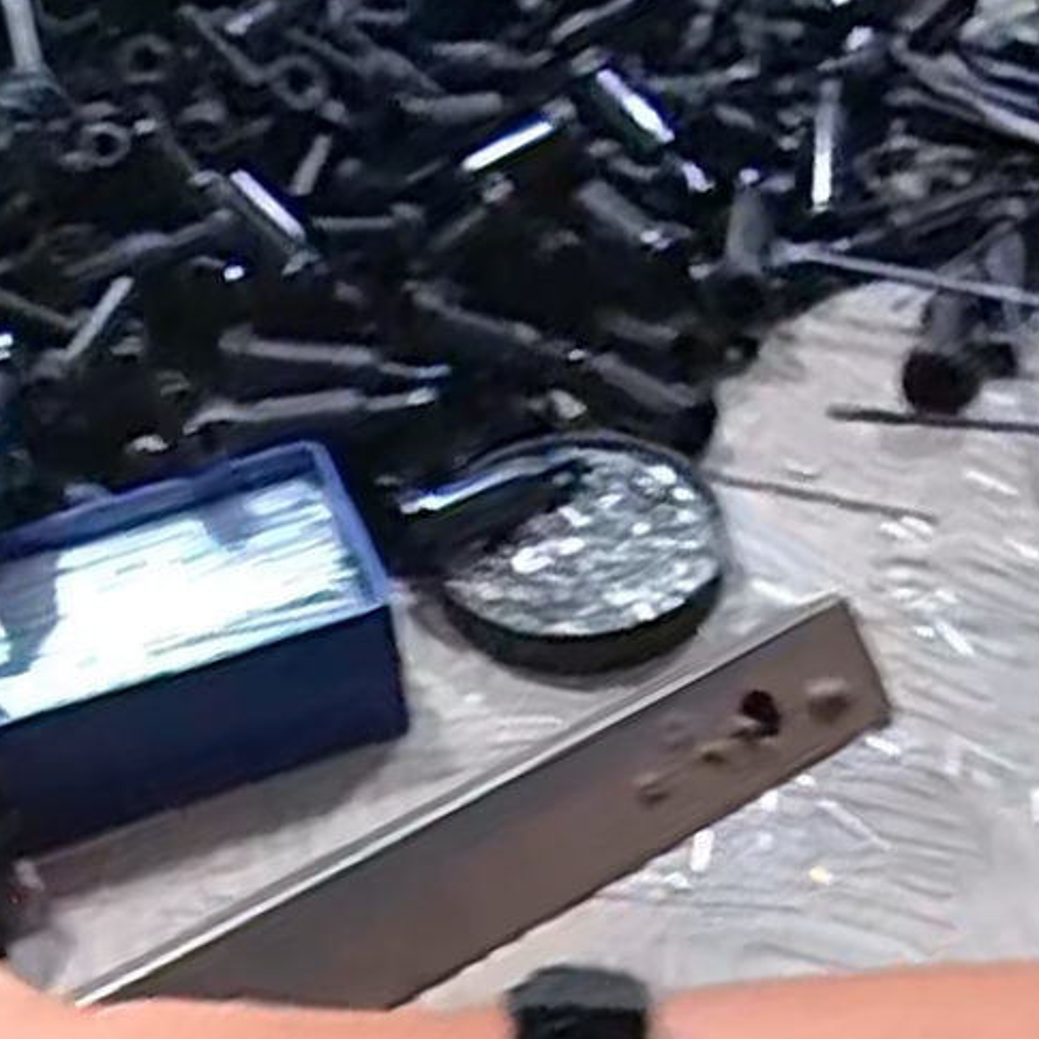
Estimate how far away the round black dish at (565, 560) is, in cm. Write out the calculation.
Edge pixels: (403, 514), (723, 514)
Real size ~ 9.4 cm
Size in the image = 723 - 403 = 320 px
Focal length ~ 1720 px
Depth = focal length * real size / size in the image = 1720 * 9.4 / 320 = 50.5 cm
